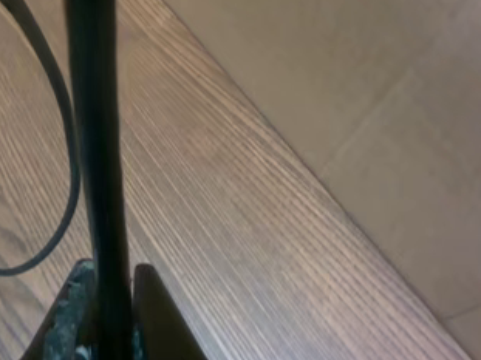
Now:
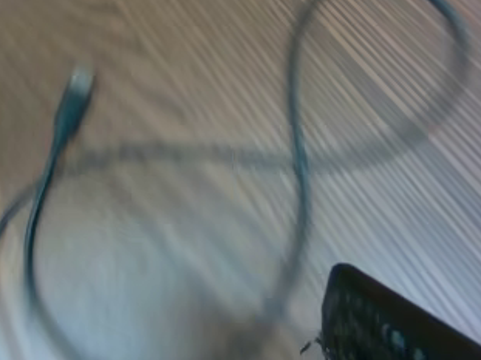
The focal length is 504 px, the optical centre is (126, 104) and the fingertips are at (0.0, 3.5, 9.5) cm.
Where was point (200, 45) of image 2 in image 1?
[43, 201]
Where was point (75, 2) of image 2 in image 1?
out of view
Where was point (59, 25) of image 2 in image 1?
out of view
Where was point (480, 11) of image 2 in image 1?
[212, 200]
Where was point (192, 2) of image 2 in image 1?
[42, 170]
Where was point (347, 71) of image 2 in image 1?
[135, 233]
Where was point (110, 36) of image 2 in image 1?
out of view
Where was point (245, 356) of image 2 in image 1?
out of view
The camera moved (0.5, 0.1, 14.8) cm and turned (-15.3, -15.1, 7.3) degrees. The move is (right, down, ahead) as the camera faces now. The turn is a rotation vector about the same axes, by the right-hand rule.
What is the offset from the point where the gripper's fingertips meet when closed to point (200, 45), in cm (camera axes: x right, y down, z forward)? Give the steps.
Same point in image 1: (43, 201)
Lens distortion: small
Without the rotation = (43, 201) rotated by (15.3, 15.1, -7.3) degrees = (182, 66)
Disparity in y = 66 − 45 = 21 px
Pixels from centre = 66 − 104 = -38 px
Depth = (focal length × move down − pixels from centre × move ahead) / disparity = (504 × 0.1 − (-38) × 14.8) / 21 = (50.4 − (-562.4)) / 21 = 612.8 / 21 = 29.2 cm
Right of the camera = (x − centre x) × depth / focal length = (200 − 126) × 29.2 / 504 = 4.3 cm
Down from the camera = (y − centre y) × depth / focal length = (45 − 104) × 29.2 / 504 = -3.4 cm
From the fingertips = (right, down, depth) − fingertips = (4.3, -3.4, 29.2) − (0.0, 3.5, 9.5) = (4.3, -6.9, 19.7) cm
Between the fingers? no
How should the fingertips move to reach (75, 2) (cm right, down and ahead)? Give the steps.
Same point in image 1: out of view, so can't triangulate
Depth by eye ≈ 32.9 cm
Right of the camera = (x − centre x) × depth / focal length = (75 − 126) × 32.9 / 504 = -3.3 cm
Down from the camera = (y − centre y) × depth / focal length = (2 − 104) × 32.9 / 504 = -6.7 cm
From the fingertips = (right, down, depth) − fingertips = (-3.3, -6.7, 32.9) − (0.0, 3.5, 9.5) = (-3.3, -10.2, 23.4) cm
Between the fingers? no
